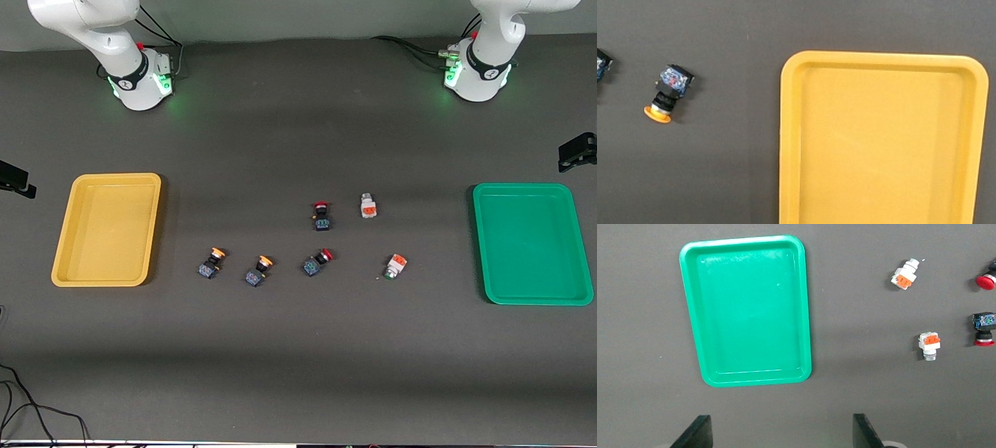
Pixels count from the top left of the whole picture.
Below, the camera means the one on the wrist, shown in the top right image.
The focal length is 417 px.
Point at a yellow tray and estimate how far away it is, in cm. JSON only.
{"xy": [883, 170], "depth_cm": 58.6}
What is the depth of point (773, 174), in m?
0.610
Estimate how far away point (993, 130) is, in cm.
56.0
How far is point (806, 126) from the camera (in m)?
0.585
